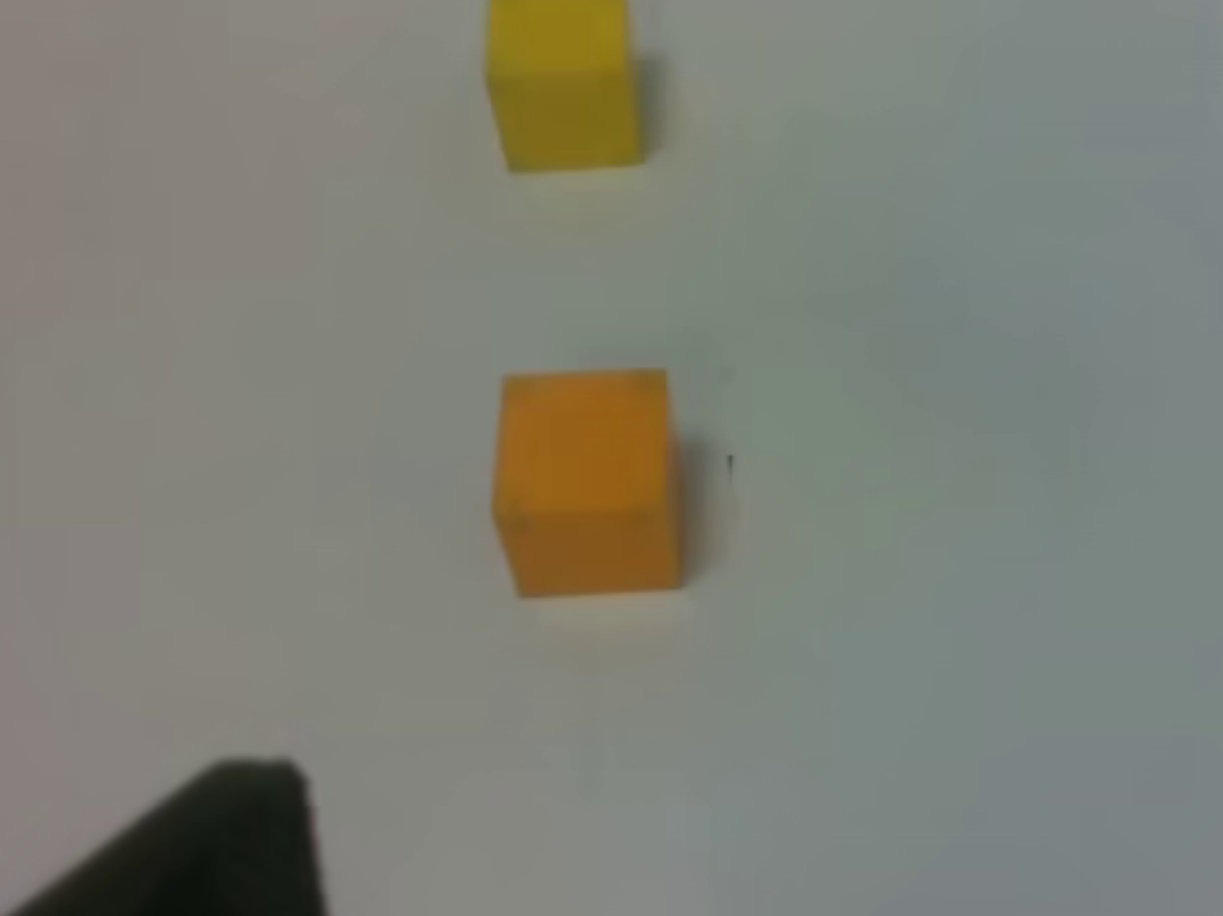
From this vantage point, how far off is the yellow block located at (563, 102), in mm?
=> It's about 483mm away.
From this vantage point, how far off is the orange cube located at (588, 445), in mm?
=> It's about 390mm away.
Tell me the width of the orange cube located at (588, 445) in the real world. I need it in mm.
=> 41mm or so.
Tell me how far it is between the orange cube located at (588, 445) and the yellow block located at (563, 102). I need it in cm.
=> 13.6cm
